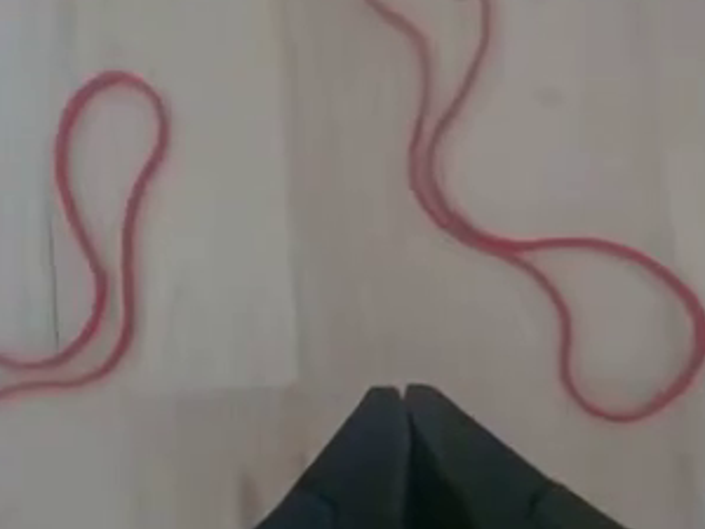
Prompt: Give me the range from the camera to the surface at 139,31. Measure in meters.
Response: 0.21

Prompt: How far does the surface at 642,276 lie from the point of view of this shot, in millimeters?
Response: 187

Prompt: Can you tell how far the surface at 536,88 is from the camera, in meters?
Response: 0.20

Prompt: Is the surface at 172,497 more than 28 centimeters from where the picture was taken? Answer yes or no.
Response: no

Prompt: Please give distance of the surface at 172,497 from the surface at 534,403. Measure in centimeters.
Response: 9

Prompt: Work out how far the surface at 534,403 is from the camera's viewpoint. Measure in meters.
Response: 0.19

